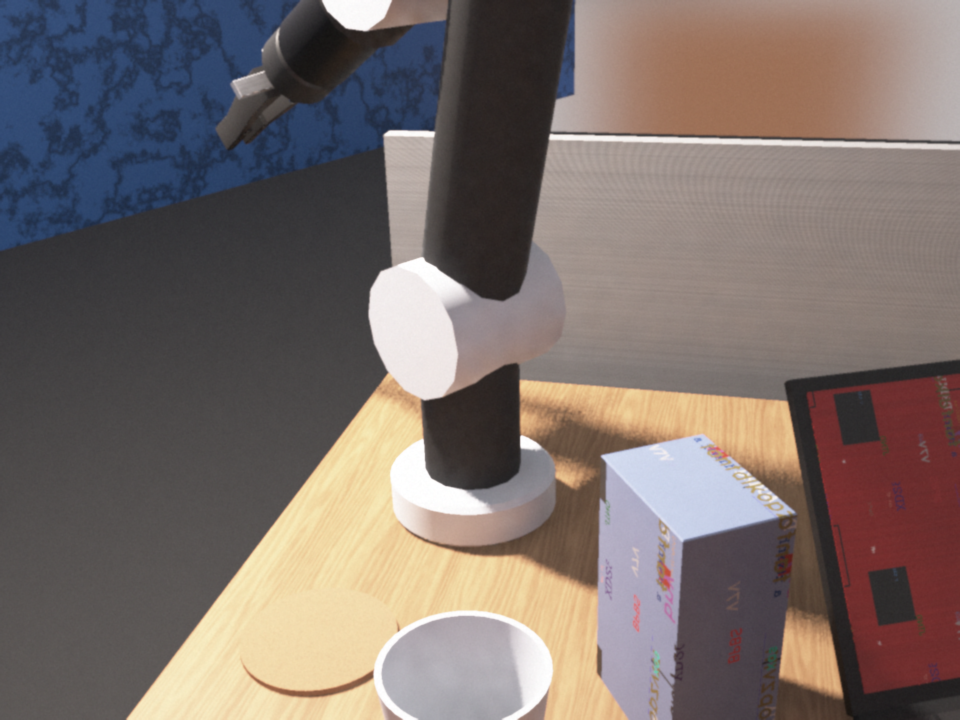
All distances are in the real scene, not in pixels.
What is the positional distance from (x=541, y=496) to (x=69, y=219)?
337.1 centimetres

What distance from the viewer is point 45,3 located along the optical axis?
11.409ft

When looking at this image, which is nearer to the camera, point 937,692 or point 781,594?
point 781,594

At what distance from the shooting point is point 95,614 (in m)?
1.744

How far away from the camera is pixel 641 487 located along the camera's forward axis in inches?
21.60

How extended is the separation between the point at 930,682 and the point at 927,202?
0.477 meters

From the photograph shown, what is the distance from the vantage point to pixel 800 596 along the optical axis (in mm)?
707

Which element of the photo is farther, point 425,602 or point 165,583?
point 165,583

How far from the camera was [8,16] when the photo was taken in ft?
11.142

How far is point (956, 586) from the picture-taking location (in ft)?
2.012

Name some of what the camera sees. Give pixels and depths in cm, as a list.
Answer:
- box (691, 584): 51.6 cm

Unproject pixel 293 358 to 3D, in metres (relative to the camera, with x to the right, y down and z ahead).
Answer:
(-0.476, -0.004, 2.675)

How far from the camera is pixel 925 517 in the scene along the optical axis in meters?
0.618

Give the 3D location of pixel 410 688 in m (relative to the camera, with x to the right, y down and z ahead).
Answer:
(-0.036, 0.169, 0.539)

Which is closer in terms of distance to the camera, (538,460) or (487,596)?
(487,596)

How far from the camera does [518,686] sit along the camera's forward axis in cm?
54.0

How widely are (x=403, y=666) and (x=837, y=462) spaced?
0.918 ft

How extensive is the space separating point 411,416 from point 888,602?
47.6cm
